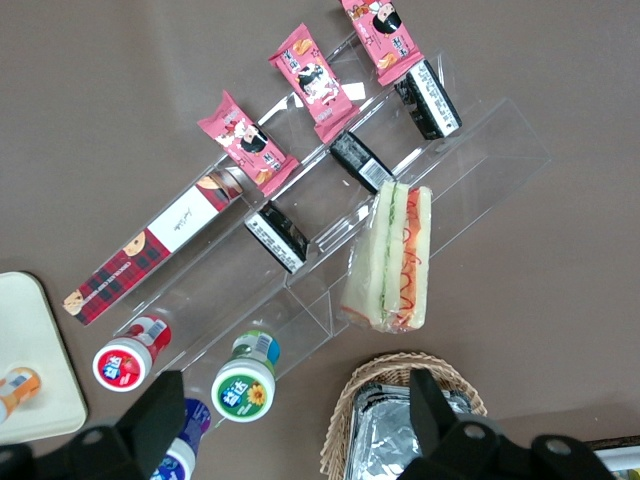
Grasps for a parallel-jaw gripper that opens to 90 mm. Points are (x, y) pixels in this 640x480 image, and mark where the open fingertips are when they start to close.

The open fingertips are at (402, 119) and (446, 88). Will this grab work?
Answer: Yes

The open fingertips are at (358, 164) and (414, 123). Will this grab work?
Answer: No

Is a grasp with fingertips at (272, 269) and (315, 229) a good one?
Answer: Yes

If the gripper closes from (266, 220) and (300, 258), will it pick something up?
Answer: No

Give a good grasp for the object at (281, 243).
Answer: [[261, 251], [306, 227]]

